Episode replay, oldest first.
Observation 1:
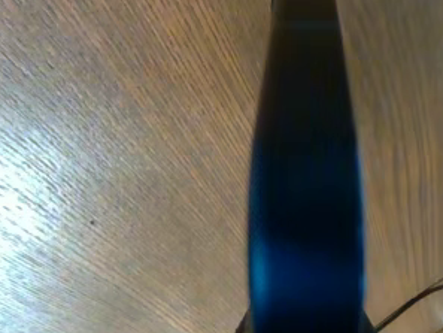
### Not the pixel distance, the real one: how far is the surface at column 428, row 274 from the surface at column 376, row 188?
Approximately 19.3 centimetres.

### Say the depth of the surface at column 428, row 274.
I'd say 45.9 centimetres.

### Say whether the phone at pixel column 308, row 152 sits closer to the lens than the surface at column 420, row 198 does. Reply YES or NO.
YES

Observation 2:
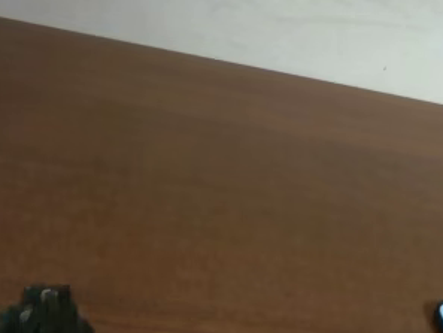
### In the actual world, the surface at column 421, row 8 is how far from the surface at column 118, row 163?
Around 39.0 centimetres, point to point.

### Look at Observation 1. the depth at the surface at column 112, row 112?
The camera is 20.5 centimetres from the surface at column 112, row 112.

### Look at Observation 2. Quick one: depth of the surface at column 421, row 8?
It's 54.0 centimetres away.

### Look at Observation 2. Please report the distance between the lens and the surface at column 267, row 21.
That's 58.5 centimetres.

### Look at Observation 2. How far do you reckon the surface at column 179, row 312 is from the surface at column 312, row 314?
The distance is about 8.2 centimetres.

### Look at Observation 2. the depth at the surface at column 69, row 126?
The depth is 45.8 centimetres.

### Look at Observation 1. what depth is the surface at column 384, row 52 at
It's roughly 24.0 centimetres from the lens.

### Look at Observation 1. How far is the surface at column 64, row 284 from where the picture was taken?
It's 26.1 centimetres away.

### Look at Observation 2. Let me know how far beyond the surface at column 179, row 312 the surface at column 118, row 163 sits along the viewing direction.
That's about 11.6 centimetres.

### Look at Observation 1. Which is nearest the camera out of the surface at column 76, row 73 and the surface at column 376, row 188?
It looks like the surface at column 76, row 73 is nearer.

